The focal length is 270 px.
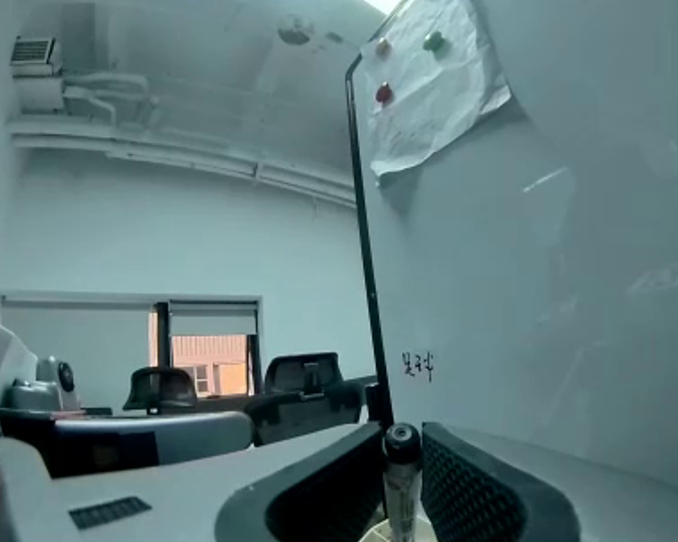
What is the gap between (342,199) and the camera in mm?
2837

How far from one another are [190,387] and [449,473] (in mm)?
1344

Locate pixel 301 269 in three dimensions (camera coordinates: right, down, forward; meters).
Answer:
(-0.362, -0.019, 2.643)

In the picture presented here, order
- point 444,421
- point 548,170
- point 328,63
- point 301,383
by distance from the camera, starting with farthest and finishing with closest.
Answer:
point 328,63
point 301,383
point 444,421
point 548,170

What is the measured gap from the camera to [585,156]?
0.12 m

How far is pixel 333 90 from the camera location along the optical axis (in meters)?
2.26

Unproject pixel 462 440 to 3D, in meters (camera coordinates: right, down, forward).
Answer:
(0.044, 0.064, 0.081)

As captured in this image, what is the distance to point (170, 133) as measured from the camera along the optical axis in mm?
2024

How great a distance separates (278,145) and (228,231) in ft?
3.03

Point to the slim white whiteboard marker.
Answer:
(401,512)

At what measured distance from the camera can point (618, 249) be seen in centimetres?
10.6

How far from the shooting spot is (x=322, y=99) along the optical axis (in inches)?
92.02

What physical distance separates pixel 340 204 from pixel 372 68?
270.3 cm

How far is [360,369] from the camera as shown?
2634mm

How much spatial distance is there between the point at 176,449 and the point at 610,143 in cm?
33.3

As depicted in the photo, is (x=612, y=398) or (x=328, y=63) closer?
(x=612, y=398)

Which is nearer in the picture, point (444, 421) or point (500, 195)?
point (500, 195)

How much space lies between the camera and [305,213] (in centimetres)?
281.0
